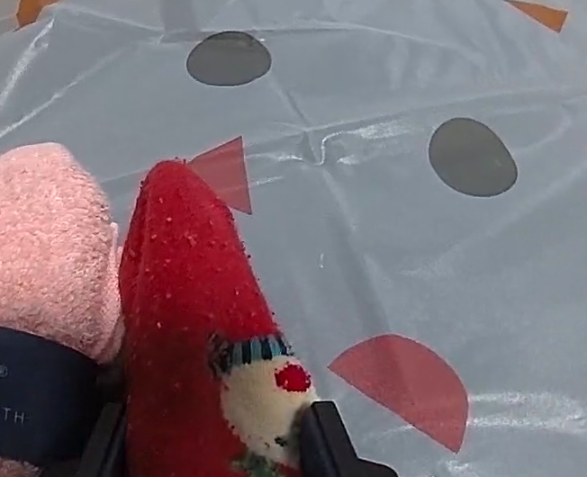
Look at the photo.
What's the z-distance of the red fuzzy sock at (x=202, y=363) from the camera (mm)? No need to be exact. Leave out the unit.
98

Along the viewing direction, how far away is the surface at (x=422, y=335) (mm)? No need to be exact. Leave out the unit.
141

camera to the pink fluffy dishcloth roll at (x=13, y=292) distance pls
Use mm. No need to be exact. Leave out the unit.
105

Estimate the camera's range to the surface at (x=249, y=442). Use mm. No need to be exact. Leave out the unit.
94

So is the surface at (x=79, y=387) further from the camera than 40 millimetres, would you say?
yes

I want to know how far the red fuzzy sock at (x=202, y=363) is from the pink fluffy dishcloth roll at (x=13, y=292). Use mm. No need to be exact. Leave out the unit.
44

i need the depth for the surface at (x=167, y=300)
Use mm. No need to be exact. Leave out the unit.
101

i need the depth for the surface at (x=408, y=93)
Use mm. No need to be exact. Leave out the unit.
191

